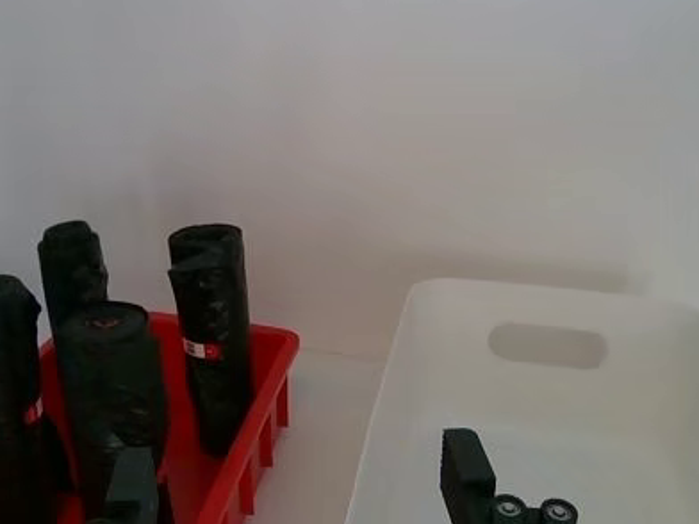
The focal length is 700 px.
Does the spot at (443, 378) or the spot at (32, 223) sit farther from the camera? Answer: I'd go with the spot at (32, 223).
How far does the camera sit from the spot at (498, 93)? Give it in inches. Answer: Approximately 20.2 inches.
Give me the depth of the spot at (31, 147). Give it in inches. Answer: Its depth is about 23.9 inches.
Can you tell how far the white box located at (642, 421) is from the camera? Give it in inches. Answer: That's 19.6 inches.
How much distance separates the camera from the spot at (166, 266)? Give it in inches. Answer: About 24.8 inches.
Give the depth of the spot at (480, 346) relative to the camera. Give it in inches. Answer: It's 20.0 inches away.
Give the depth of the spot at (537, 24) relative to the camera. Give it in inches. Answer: Looks like 19.2 inches.
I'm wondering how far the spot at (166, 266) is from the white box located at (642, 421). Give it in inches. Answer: They're about 15.8 inches apart.
